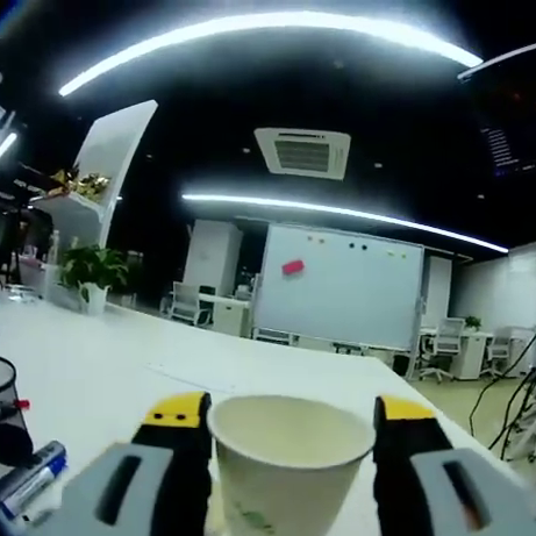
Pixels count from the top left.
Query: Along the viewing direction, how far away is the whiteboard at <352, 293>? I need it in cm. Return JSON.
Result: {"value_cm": 130.2}
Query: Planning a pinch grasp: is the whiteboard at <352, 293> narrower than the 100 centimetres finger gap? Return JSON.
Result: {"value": true}
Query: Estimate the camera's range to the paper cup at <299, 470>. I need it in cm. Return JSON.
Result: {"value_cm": 5.8}
